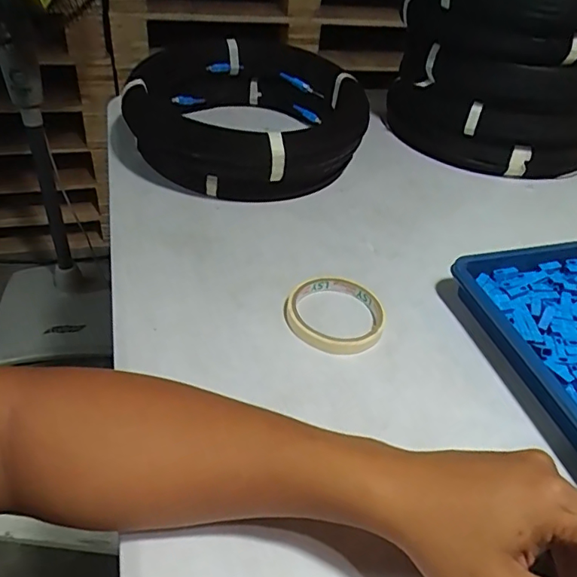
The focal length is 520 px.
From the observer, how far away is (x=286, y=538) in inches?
12.70

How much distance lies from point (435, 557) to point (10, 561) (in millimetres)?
987

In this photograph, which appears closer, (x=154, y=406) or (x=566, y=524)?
(x=566, y=524)

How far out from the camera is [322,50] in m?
1.322

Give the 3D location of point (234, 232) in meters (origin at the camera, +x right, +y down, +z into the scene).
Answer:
(-0.057, -0.059, 0.549)

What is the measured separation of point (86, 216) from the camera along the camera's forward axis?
1.567m

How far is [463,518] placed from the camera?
0.254 metres

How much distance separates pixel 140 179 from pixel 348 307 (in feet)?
0.978

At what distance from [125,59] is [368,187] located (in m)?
0.837

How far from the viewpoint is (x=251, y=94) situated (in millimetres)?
750

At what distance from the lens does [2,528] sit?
0.970 metres

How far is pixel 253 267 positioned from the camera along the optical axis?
507mm

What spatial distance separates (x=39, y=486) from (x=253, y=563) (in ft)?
0.426

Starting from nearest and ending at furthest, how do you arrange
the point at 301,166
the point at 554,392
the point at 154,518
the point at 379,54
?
the point at 154,518 < the point at 554,392 < the point at 301,166 < the point at 379,54

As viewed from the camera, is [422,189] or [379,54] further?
[379,54]

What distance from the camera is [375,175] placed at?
66.5cm

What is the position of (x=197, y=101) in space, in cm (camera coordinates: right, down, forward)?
(-12.7, -26.2, 72.7)

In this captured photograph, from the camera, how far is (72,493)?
288 mm

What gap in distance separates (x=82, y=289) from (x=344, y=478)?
51.78 inches

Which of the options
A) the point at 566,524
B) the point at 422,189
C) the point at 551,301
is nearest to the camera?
the point at 566,524

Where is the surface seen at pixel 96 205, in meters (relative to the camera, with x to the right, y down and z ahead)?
(-0.577, -0.251, 1.562)

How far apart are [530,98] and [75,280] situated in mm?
1201

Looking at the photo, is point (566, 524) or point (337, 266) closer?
point (566, 524)
